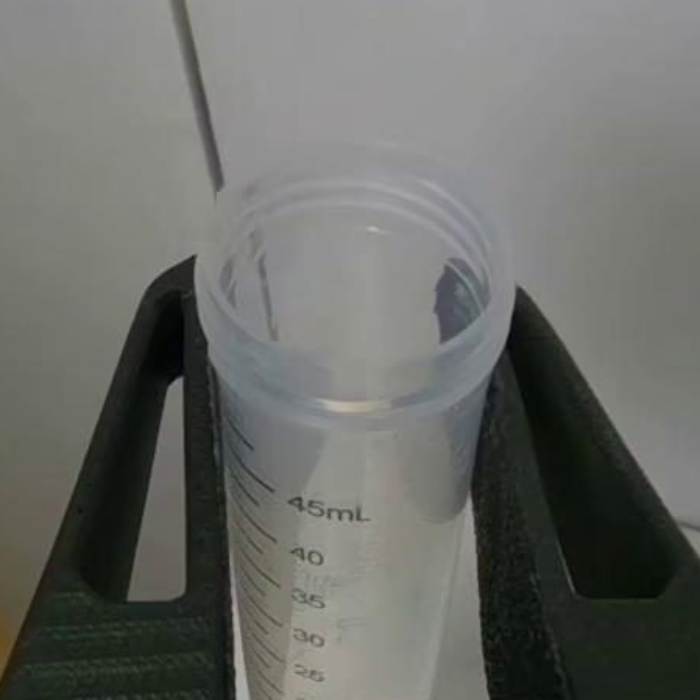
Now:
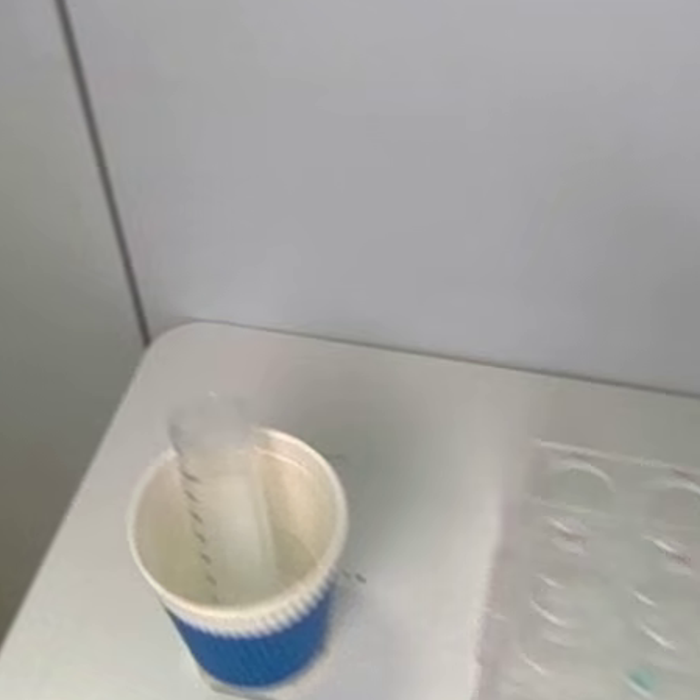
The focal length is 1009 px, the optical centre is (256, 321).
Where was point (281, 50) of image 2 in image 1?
[501, 132]
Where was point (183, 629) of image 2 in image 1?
out of view
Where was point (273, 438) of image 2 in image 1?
out of view
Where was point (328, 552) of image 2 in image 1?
out of view
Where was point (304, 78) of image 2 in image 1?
[530, 171]
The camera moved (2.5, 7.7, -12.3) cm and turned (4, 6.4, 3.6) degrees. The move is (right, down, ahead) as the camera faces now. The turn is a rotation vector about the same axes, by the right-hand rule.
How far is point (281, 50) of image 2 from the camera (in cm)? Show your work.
Same point in image 1: (501, 132)
Lens distortion: small
Corrected for the turn = (501, 132) rotated by (-4, -6.4, -3.6) degrees = (373, 196)
Shift in y = 196 - 50 = 146 px
Pixels from centre = 196 - 321 = -125 px
Depth = (focal length * move down - pixels from centre * move ahead) / shift = (1009 * 7.7 - (-125) * (-12.3)) / 146 = (7769.3 - 1537.5) / 146 = 6231.8 / 146 = 42.7 cm
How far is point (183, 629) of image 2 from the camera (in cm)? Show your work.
Same point in image 1: out of view, so can't triangulate
Depth ≈ 37.7 cm
